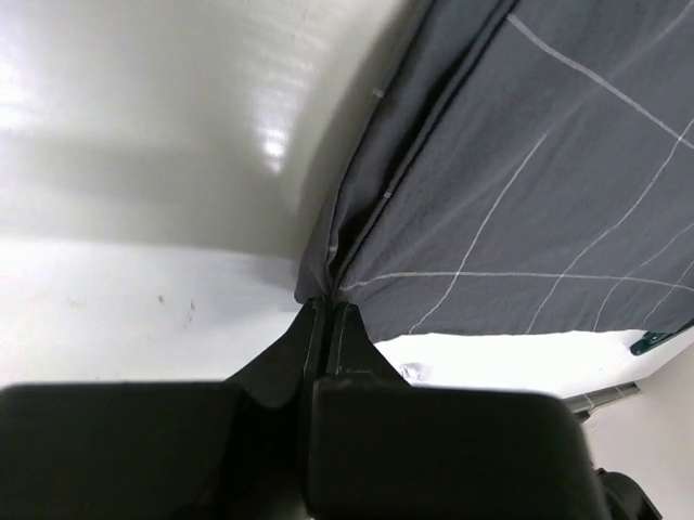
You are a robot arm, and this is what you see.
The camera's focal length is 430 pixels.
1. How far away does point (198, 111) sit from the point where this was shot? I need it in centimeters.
10.5
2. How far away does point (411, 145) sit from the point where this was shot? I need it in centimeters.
13.5
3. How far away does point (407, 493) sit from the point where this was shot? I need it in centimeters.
3.0
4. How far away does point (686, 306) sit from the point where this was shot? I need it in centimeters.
43.7
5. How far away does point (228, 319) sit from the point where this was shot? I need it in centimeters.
16.5
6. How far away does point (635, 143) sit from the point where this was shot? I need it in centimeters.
19.4
